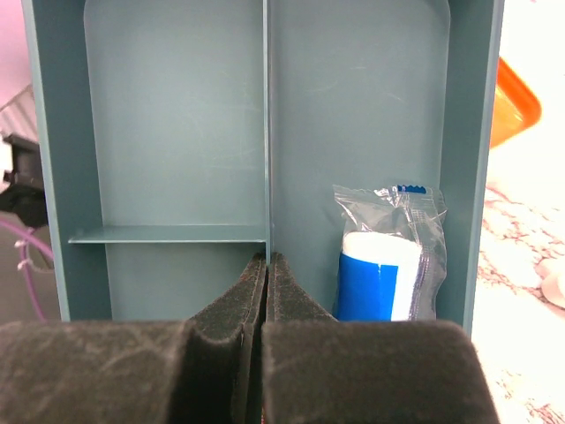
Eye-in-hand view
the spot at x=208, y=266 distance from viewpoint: 150 millimetres
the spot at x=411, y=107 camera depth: 138 millimetres
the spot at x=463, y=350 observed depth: 32 millimetres
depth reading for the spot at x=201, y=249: 149 millimetres
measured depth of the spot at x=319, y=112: 139 millimetres
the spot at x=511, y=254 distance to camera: 378 millimetres
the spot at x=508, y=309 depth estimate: 364 millimetres
